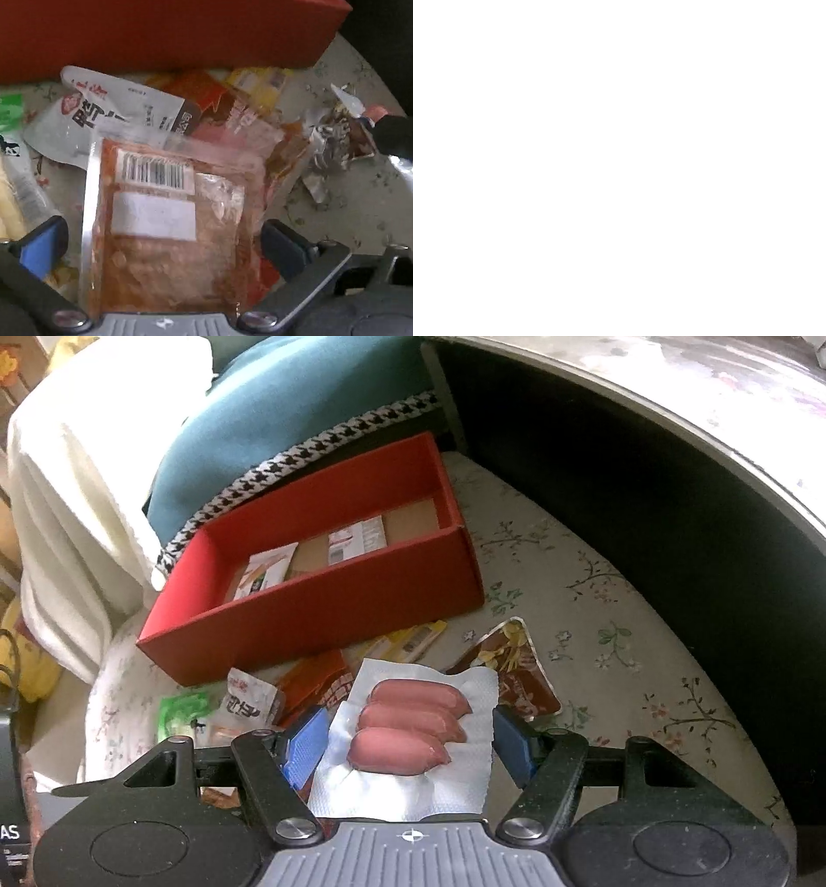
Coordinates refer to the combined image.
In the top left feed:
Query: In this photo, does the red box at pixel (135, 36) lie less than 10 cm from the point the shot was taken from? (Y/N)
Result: N.
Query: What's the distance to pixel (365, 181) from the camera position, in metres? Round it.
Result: 0.24 m.
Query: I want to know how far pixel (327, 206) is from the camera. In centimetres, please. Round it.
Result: It's roughly 21 cm from the lens.
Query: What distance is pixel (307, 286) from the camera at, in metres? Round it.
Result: Somewhere near 0.08 m.
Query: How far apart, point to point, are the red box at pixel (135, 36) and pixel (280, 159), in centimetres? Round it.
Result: It comes to 11 cm.
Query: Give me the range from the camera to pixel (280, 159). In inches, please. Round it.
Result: It's roughly 7 in from the lens.
